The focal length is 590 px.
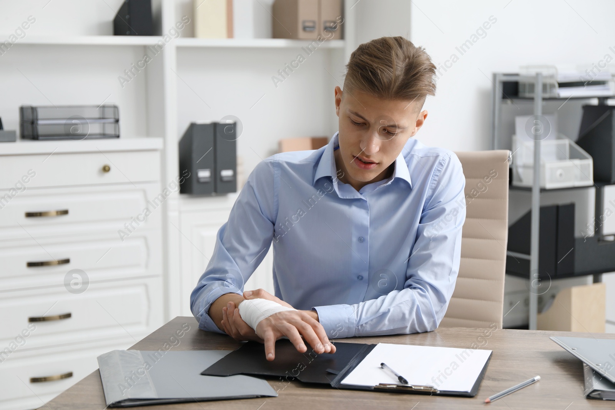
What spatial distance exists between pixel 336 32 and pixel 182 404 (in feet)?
8.56

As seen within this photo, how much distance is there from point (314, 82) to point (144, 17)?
102 cm

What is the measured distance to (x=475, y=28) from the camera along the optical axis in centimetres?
291

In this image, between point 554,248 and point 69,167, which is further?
point 554,248

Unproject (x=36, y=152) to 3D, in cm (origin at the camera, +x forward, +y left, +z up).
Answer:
(241, 110, 21)

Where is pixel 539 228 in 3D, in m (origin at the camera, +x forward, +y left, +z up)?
(2.88, -1.13, -0.11)

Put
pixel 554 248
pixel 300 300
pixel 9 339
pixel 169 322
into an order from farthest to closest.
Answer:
1. pixel 554 248
2. pixel 9 339
3. pixel 300 300
4. pixel 169 322

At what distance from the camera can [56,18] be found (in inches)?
108

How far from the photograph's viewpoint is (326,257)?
1.38 meters

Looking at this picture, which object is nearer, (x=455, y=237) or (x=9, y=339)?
(x=455, y=237)

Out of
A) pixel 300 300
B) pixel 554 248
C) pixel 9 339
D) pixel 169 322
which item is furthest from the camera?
pixel 554 248

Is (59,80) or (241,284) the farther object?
(59,80)

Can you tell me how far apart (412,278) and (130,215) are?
1.68 metres

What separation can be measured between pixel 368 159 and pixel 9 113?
6.84 ft

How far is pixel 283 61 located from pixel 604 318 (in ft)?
7.25

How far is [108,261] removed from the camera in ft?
8.48

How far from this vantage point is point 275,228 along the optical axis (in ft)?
4.74

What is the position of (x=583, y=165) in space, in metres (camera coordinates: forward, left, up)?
(2.95, -1.37, 0.20)

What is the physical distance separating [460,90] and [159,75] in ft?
4.80

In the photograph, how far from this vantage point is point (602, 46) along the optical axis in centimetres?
331

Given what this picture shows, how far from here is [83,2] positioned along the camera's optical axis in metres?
2.79

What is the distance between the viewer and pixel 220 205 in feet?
9.52

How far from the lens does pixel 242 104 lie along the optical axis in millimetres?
3152
